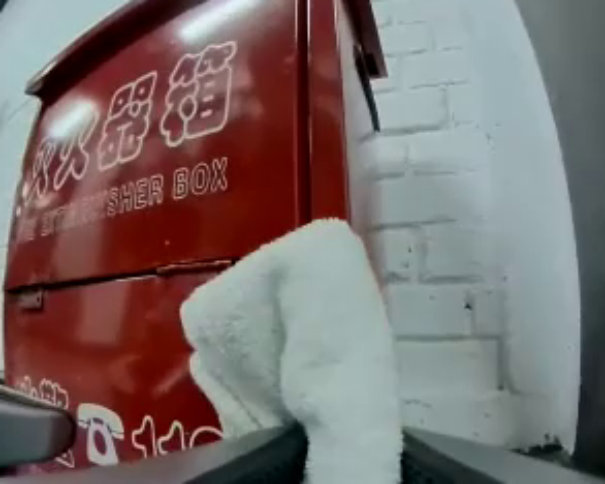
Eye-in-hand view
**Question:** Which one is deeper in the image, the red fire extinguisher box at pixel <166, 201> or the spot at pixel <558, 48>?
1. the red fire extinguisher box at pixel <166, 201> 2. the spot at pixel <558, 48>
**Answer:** 2

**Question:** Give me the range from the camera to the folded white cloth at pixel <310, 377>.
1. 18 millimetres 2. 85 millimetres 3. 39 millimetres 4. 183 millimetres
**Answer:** 2

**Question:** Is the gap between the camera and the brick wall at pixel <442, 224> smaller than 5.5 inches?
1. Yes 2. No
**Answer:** 2

